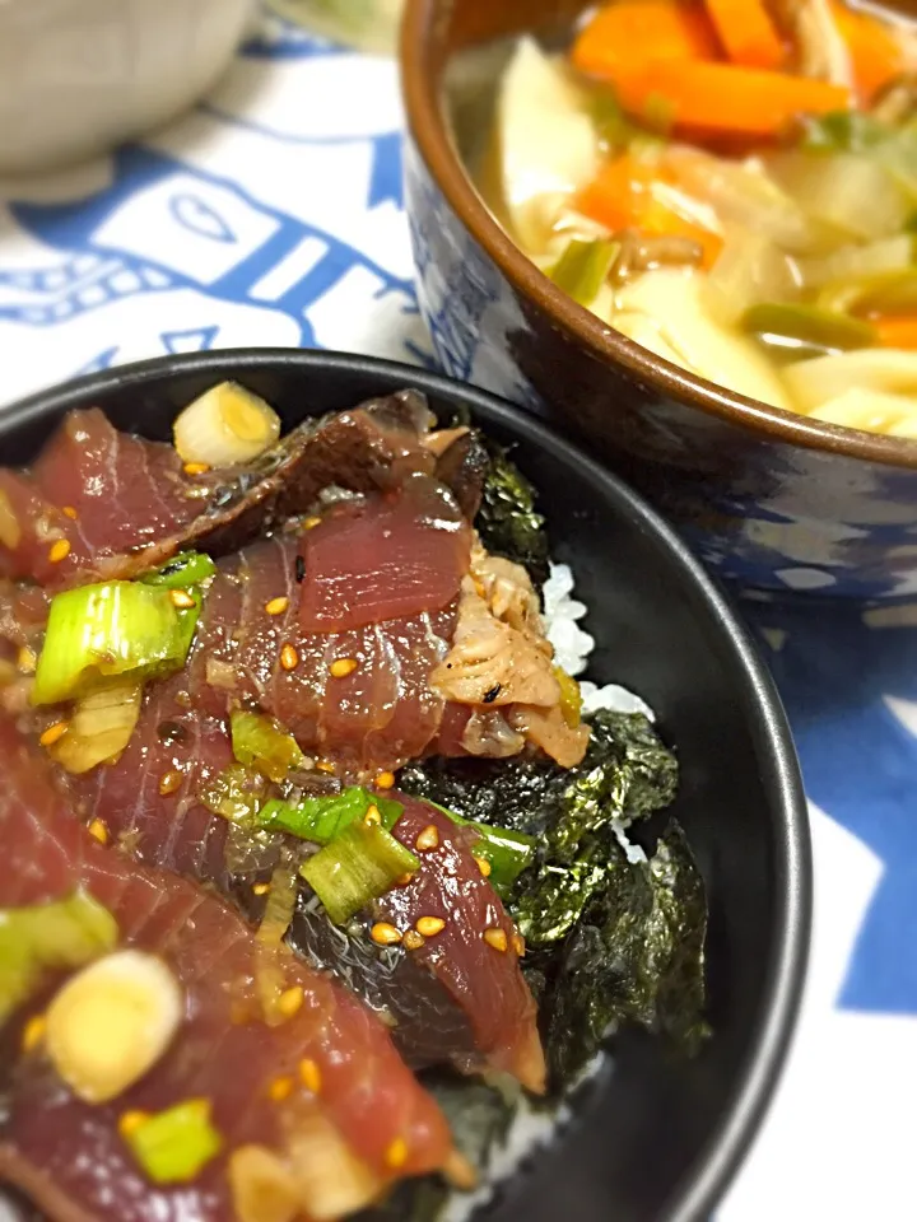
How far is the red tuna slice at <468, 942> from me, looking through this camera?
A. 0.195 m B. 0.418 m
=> A
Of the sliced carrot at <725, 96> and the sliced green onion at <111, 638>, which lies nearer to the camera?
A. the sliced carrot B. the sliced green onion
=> B
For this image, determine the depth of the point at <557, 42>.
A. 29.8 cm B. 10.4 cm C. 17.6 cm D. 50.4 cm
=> A
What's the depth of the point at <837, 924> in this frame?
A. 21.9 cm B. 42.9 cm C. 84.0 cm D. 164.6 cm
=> A
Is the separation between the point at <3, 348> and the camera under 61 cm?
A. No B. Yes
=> B
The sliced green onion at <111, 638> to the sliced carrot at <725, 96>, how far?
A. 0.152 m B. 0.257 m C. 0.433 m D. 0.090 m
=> A
